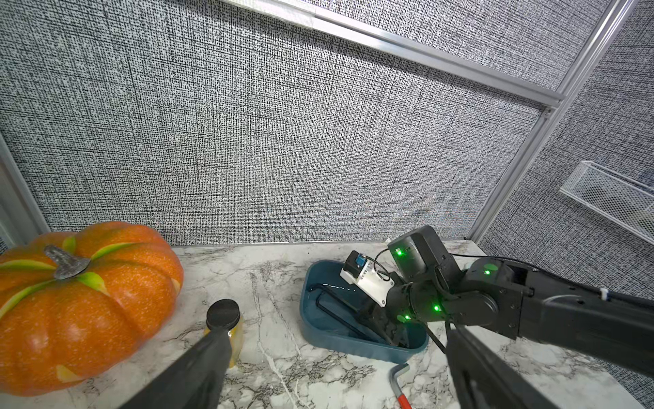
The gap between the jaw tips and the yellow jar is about 11.2 inches.
